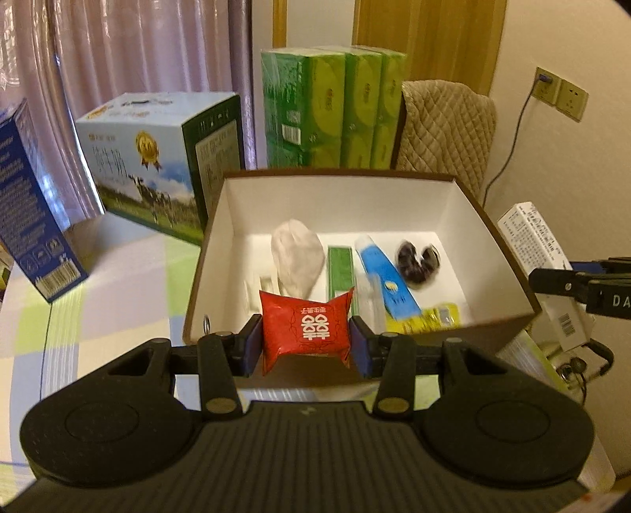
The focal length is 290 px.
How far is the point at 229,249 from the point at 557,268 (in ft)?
1.26

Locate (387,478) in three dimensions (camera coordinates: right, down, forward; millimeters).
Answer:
(14, 40, 39)

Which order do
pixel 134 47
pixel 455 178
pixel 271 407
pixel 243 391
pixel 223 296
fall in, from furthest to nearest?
pixel 134 47, pixel 455 178, pixel 223 296, pixel 243 391, pixel 271 407

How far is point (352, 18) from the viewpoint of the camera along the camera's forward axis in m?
0.43

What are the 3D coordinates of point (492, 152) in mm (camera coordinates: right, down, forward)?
(574, -306, 750)

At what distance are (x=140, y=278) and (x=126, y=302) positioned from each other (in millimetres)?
43

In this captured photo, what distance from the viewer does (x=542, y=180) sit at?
613 mm

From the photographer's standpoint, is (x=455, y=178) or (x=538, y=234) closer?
(x=538, y=234)

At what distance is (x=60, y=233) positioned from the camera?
0.30 m

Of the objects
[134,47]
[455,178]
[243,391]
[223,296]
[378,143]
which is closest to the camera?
[243,391]

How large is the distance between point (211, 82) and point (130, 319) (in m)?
1.10

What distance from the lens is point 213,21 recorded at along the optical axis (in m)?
0.87

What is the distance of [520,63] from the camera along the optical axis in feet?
1.73

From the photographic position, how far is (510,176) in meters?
0.71

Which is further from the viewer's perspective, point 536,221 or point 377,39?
point 377,39

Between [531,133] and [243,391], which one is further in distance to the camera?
[531,133]

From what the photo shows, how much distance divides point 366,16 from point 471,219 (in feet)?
1.39

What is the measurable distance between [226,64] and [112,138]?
3.016 ft

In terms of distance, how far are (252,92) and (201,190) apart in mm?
1014

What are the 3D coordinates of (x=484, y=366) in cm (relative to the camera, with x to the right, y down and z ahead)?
(5.5, 3.6, 7.6)

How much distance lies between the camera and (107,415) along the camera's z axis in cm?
4.7

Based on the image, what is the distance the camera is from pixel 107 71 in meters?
0.82

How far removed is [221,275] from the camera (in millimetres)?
345
